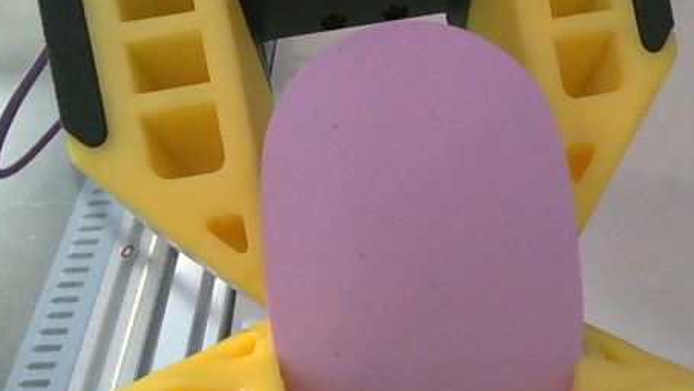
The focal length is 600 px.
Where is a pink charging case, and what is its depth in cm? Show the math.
Location: (422, 235)
Endpoints: (266, 268), (577, 241)
Span in the image = √((577 - 266)² + (268 - 241)²) = 312 px
Real span ≈ 3.9 cm
Depth = focal length · real span / span in the image = 600 · 3.9 / 312 = 7.5 cm
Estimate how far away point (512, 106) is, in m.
0.078
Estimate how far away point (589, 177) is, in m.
0.091
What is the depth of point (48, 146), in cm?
48.7
